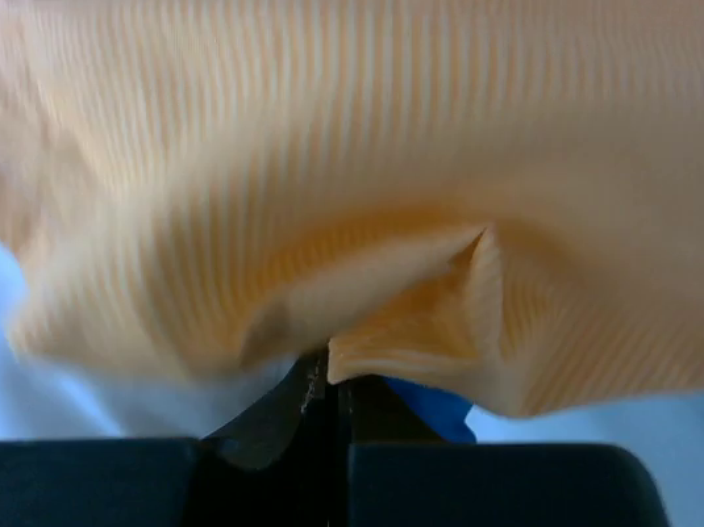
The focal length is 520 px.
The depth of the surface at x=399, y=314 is 17 cm.
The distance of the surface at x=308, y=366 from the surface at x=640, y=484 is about 8 cm.
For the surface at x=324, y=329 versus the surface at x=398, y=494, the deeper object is the surface at x=324, y=329.
